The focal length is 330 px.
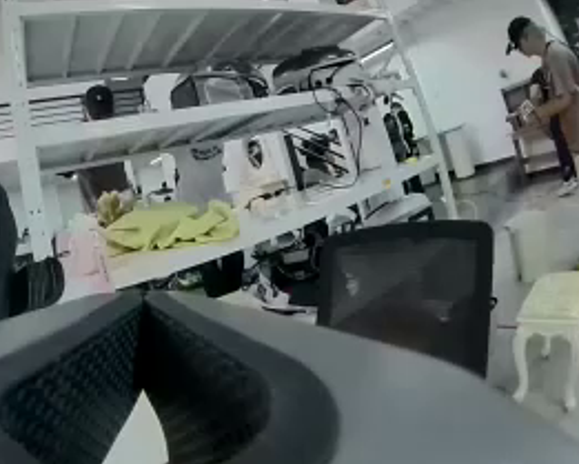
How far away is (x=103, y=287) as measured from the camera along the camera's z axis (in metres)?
0.783

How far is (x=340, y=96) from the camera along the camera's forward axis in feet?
4.639

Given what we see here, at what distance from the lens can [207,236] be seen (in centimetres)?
103.1

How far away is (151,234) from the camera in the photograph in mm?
1037

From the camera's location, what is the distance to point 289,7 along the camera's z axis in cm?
133.4

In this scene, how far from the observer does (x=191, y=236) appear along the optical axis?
1.015 metres

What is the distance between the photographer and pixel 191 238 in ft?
3.375

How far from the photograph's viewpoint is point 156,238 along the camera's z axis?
1.038 m

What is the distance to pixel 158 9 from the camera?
93.5cm
